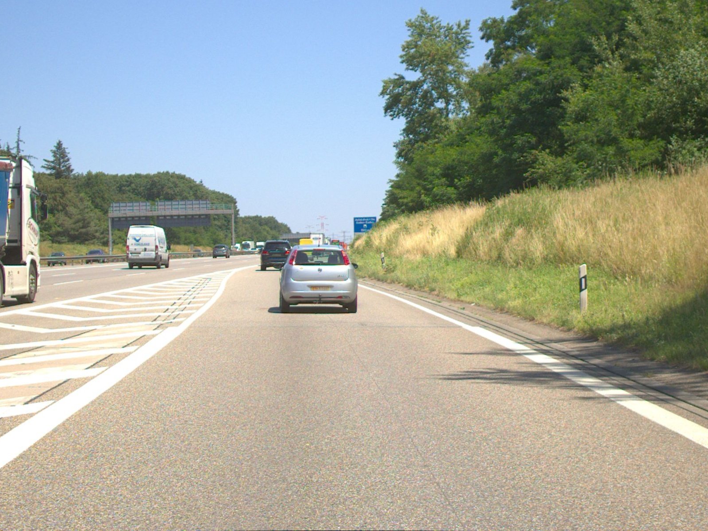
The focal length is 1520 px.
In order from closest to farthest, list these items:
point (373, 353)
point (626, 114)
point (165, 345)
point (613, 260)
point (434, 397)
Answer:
1. point (434, 397)
2. point (373, 353)
3. point (165, 345)
4. point (613, 260)
5. point (626, 114)

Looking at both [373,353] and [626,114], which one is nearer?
[373,353]

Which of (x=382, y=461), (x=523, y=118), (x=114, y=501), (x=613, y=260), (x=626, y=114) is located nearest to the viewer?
(x=114, y=501)

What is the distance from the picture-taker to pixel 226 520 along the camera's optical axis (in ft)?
27.6

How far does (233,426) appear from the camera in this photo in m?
12.8

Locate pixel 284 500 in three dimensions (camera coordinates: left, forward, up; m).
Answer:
(0.42, 9.15, -1.41)

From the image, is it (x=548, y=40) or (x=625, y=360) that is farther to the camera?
(x=548, y=40)

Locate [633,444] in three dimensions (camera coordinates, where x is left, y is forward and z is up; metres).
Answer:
(-2.15, 11.72, -1.37)

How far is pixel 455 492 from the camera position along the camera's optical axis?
9341 mm

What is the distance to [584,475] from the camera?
33.2 feet

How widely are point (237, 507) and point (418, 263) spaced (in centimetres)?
5301

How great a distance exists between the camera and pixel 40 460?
10.7 m

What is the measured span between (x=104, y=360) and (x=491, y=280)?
22.9m

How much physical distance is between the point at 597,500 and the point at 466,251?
1860 inches

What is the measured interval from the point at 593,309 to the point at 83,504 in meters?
18.5

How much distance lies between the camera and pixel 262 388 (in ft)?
53.2

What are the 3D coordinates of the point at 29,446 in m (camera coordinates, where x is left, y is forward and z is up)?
(2.47, 11.51, -1.37)

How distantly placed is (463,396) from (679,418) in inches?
101

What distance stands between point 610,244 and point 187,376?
17.8 m

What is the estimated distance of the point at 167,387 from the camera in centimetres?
1624

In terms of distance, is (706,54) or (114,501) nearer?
(114,501)

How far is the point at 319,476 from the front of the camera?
10.1m

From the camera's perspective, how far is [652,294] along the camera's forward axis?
87.1ft
